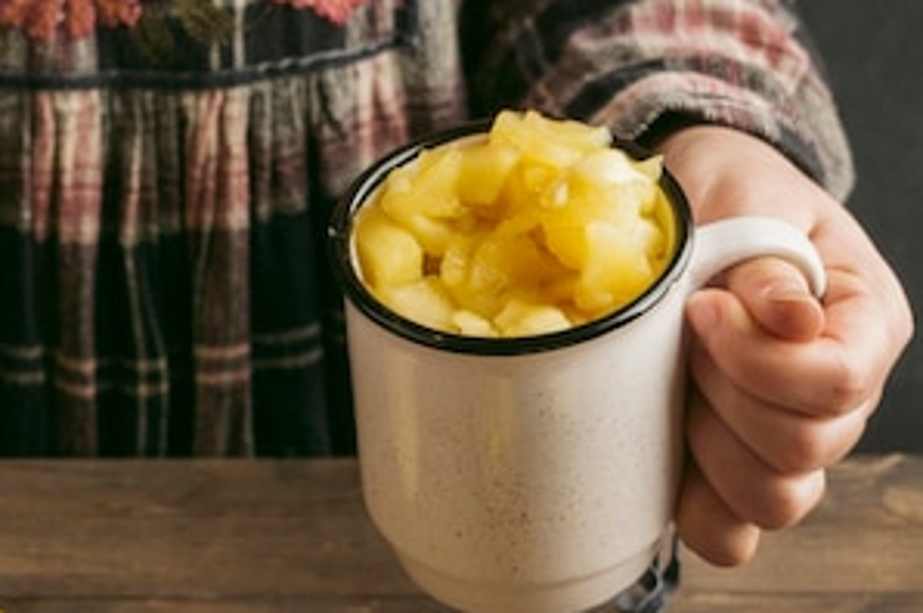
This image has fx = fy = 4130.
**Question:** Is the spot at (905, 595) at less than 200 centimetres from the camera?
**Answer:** yes

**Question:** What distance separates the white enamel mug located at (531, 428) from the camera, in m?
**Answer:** roughly 1.028 metres

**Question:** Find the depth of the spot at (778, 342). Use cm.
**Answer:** roughly 104.8 centimetres

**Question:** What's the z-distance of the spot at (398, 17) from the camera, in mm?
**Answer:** roughly 1300 millimetres

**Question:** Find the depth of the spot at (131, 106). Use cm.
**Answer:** roughly 127.9 centimetres

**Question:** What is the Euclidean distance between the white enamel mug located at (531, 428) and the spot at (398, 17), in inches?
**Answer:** roughly 12.3 inches

